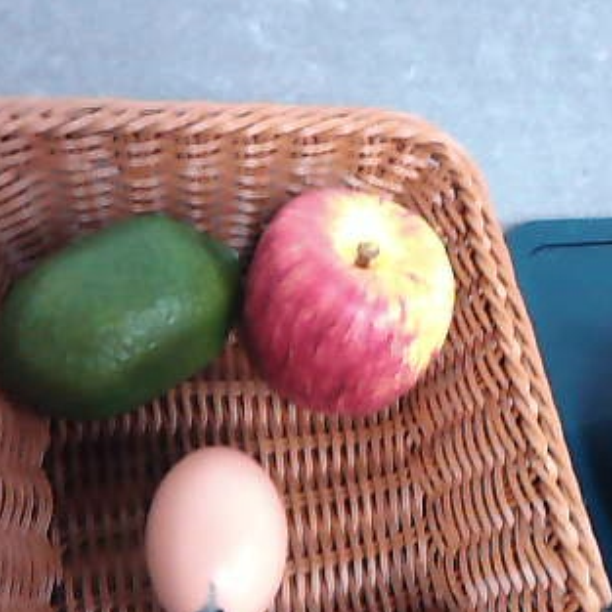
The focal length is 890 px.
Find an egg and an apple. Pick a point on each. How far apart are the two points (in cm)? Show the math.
Egg: pixel (219, 517), depth ≈ 27.1 cm
Apple: pixel (349, 304), depth ≈ 27.7 cm
Gap across the image ≈ 7.6 cm
Depth gap = 27.7 - 27.1 = 0.6 cm
Straight-line distance = √(gap across the image² + depth gap²) = √(7.6² + 0.6²) = 7.6 cm
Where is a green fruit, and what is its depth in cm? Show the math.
Position in the image: (128, 311)
Edges: (2, 384), (233, 252)
Span in pixels = √((233 - 2)² + (384 - 252)²) = 266 px
True span ≈ 8.4 cm
Distance from the camera = focal length · true span / span in pixels = 890 · 8.4 / 266 = 28.1 cm
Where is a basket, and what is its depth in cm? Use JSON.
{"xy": [437, 509], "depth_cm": 33.0}
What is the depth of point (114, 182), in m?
0.313
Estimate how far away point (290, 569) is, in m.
0.311
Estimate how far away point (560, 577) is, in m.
0.291
